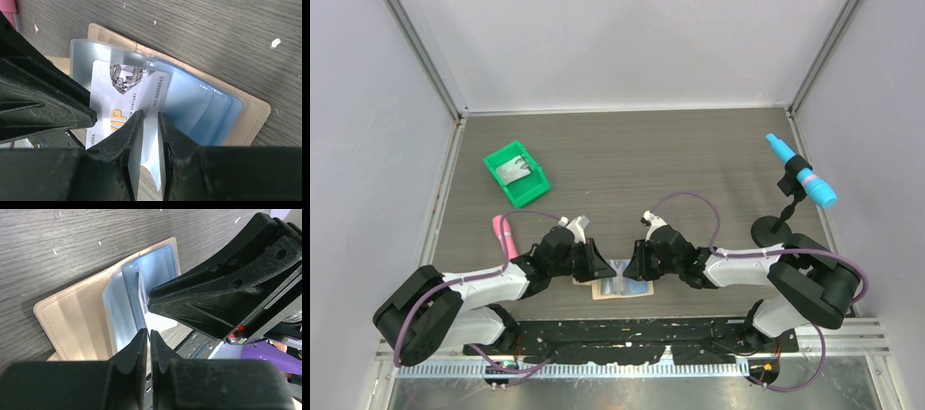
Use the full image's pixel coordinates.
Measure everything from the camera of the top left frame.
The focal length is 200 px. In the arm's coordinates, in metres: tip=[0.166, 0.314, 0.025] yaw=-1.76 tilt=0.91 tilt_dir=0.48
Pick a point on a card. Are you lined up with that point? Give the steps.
Card: pixel (118, 98)
Spot straight below the gripper: (148, 115)
Gap right in the picture: about -0.015 m
Gap up in the picture: about 0.015 m
Picture right, in the arm's axes = (cos(yaw), sin(yaw)) = (cos(-1.76), sin(-1.76)) = (-0.188, -0.982)
Picture up, in the arm's axes = (-sin(yaw), cos(yaw)) = (0.982, -0.188)
Move = gap right * picture right + gap up * picture up = -0.015 * (-0.188, -0.982) + 0.015 * (0.982, -0.188) = (0.018, 0.012) m
New position = tip + move = (0.166, 0.314) + (0.018, 0.012) = (0.184, 0.326) m
Distance to move = sqrt(0.018^2 + 0.012^2) = 0.022 m
Lined up (within 0.02 m)? 0.022 >= 0.02, so no
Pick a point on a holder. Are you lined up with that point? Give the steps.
Holder: pixel (249, 120)
Spot straight below the gripper: (148, 115)
Gap right in the picture: about 0.068 m
Gap up in the picture: about 0.008 m (as if seen from straight overhead; perspective puts the point's pixel below the landing spot)
Picture right, in the arm's axes = (cos(yaw), sin(yaw)) = (cos(-1.76), sin(-1.76)) = (-0.188, -0.982)
Picture up, in the arm's axes = (-sin(yaw), cos(yaw)) = (0.982, -0.188)
Move = gap right * picture right + gap up * picture up = 0.068 * (-0.188, -0.982) + 0.008 * (0.982, -0.188) = (-0.005, -0.068) m
New position = tip + move = (0.166, 0.314) + (-0.005, -0.068) = (0.161, 0.246) m
Distance to move = sqrt((-0.005)^2 + (-0.068)^2) = 0.068 m
Lined up (within 0.02 m)? 0.068 >= 0.02, so no
